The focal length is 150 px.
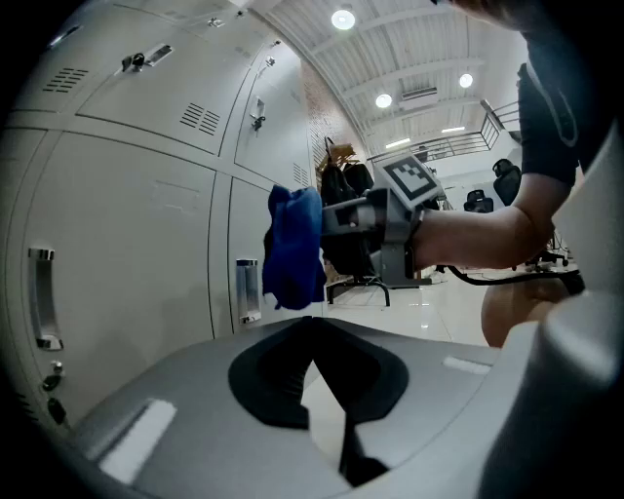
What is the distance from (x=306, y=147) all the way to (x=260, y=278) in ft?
1.563

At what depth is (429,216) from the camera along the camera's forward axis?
13.9 cm

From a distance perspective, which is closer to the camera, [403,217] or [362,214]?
[403,217]

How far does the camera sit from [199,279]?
0.552ft

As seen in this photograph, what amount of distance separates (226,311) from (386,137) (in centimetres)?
512.0

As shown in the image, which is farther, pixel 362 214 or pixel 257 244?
pixel 257 244

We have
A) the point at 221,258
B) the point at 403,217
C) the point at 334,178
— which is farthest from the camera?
the point at 334,178

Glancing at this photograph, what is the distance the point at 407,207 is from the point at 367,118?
4.704 metres

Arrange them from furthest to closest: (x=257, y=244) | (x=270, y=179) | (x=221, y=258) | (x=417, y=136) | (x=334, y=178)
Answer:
(x=417, y=136)
(x=334, y=178)
(x=270, y=179)
(x=257, y=244)
(x=221, y=258)

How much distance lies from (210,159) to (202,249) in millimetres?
153

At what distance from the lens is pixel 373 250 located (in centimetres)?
16.7

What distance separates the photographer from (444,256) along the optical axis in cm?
14.1

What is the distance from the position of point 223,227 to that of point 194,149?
14.0 centimetres

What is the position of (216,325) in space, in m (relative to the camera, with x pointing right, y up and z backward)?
(-0.137, -0.110, -0.175)

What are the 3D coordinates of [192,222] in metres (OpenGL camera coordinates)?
(-0.166, 0.036, -0.169)

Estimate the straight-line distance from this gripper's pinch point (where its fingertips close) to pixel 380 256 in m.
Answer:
0.097

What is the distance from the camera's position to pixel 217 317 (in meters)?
0.179

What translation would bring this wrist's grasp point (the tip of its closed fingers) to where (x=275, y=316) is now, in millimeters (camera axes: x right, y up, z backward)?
(-79, -77, -154)

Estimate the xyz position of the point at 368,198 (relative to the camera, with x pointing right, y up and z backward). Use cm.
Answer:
(6.2, 5.7, -15.5)

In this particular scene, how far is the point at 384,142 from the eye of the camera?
11.560 feet

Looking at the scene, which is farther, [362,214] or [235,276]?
[235,276]

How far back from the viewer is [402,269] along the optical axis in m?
0.149

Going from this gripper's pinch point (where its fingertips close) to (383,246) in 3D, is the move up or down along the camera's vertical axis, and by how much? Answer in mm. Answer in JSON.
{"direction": "up", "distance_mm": 56}

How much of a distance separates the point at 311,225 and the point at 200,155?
22.4cm

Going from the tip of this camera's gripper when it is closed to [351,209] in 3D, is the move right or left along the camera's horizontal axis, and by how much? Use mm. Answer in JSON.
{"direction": "right", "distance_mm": 36}

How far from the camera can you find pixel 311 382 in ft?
0.895

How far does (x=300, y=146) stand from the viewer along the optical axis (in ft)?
1.435
